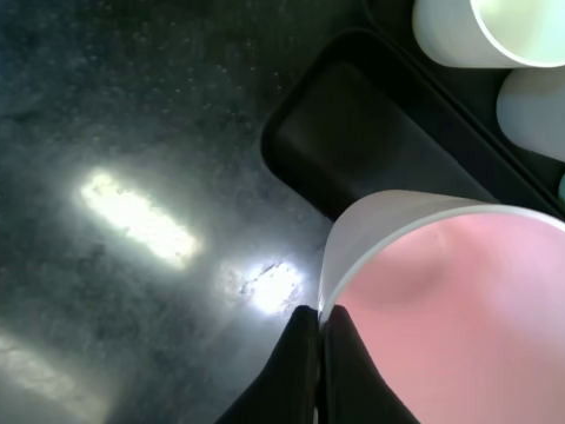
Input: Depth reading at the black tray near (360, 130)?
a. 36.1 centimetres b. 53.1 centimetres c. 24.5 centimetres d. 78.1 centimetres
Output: c
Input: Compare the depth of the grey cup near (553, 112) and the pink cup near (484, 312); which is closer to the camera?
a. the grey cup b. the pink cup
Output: b
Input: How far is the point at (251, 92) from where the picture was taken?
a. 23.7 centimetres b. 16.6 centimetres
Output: a
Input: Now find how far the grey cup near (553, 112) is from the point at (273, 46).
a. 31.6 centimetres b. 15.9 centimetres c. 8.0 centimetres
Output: b
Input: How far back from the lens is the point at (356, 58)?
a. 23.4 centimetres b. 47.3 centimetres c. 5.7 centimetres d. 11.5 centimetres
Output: a
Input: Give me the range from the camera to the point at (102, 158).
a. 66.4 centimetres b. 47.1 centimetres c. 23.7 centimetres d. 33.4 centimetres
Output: c
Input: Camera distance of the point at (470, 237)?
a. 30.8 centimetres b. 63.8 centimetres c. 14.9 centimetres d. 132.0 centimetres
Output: c
